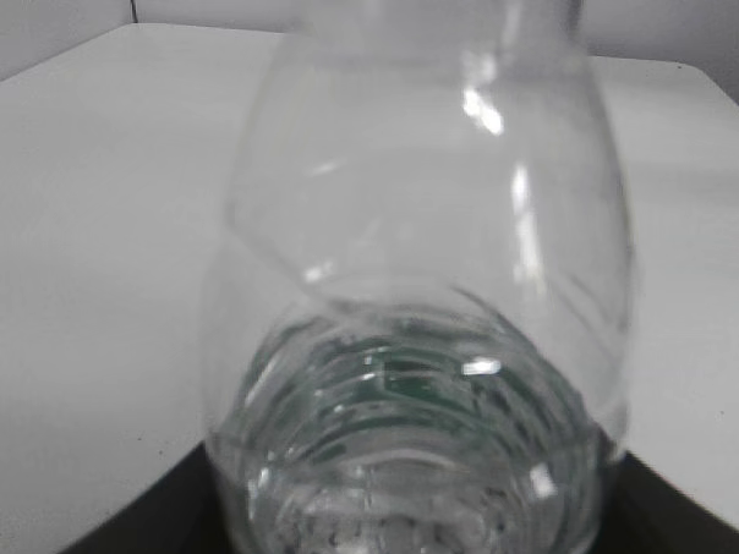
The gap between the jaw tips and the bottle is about 16 cm.
